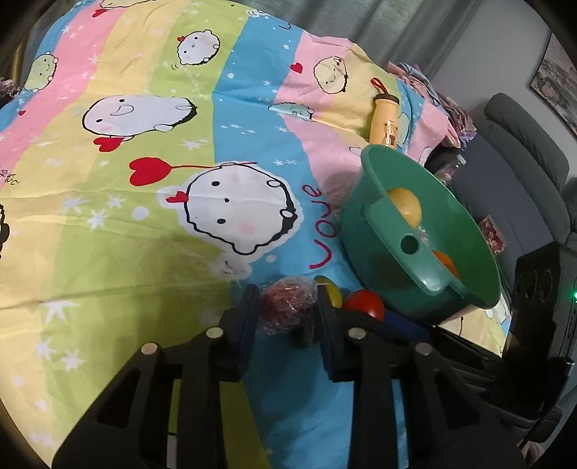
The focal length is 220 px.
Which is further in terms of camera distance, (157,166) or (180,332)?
(157,166)

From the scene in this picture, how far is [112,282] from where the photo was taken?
0.317ft

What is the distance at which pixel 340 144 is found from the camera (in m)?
0.354

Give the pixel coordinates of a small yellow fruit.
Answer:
(333,292)

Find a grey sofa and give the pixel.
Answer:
[522,162]

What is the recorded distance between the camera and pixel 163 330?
9.8 centimetres

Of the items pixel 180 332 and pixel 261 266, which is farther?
pixel 261 266

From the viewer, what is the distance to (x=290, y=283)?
123 millimetres

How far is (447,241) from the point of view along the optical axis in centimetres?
24.6

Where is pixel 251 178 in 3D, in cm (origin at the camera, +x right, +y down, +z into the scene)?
(-3.6, -5.6, 20.7)

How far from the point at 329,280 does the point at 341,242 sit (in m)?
0.055

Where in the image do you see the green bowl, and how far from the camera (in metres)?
(375, 231), 0.125 metres

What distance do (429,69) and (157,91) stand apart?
1.502 metres

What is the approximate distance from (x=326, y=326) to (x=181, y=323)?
7.9 centimetres

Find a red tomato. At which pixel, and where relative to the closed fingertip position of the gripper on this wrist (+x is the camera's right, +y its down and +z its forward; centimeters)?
(364, 305), offset (5.0, 1.1, 0.4)

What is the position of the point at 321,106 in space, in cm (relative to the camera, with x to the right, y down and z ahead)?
(6.8, -27.8, 41.6)

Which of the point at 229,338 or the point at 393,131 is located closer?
the point at 229,338

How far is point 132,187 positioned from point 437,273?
222 mm

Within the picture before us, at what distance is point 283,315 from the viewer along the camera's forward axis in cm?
11.6

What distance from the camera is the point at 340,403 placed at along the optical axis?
0.351 ft

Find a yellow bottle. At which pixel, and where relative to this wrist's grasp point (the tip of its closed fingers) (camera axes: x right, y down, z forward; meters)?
(384, 119), offset (0.220, -0.304, 0.298)

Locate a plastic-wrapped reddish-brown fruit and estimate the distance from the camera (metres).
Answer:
(286,305), 0.116 metres

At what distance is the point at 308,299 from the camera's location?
0.116 m
